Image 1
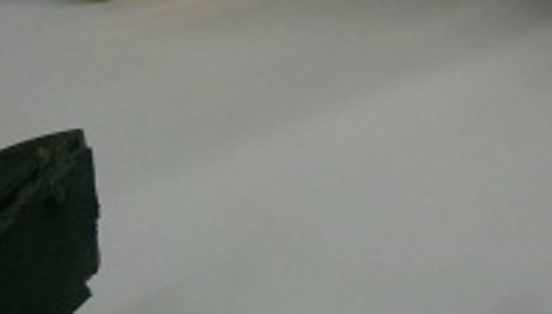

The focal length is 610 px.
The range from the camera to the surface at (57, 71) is 25 cm.
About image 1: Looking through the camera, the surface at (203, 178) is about 21 cm away.
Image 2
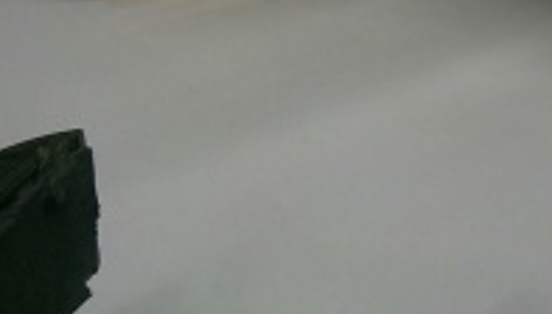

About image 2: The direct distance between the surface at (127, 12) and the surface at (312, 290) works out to 17 cm.
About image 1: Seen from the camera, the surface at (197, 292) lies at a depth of 18 cm.
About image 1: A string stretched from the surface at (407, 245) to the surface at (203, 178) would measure 7 cm.
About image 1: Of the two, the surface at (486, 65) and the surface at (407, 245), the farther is the surface at (486, 65).
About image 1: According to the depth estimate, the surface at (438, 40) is 29 cm from the camera.
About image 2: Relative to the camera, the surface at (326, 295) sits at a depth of 17 cm.
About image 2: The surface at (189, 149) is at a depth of 22 cm.
